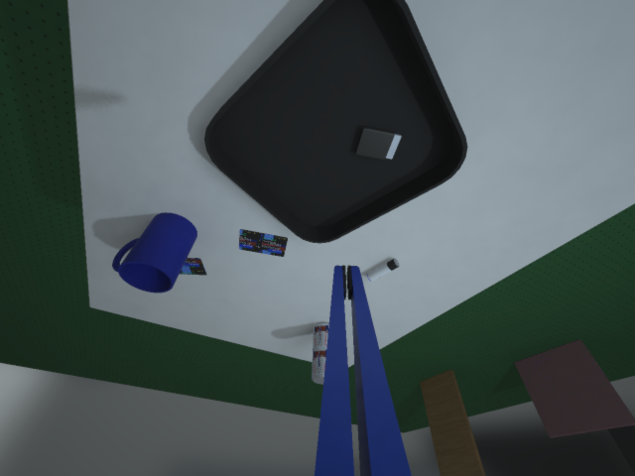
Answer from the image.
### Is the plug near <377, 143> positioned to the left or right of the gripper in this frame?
In the photo, the plug near <377, 143> is found to the right of the gripper.

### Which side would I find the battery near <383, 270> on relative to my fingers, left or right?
For alignment with the battery near <383, 270>, the direction of travel is right.

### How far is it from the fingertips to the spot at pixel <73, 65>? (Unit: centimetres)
The spot at pixel <73, 65> sits 40.2 cm from the gripper's fingertips.

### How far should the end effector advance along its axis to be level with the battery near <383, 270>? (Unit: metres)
Counting only the direction the gripper points, the battery near <383, 270> is ahead of the jaw tips by 0.267 m.

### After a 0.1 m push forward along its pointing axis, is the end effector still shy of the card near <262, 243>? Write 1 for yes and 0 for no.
1

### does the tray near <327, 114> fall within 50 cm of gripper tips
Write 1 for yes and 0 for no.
1

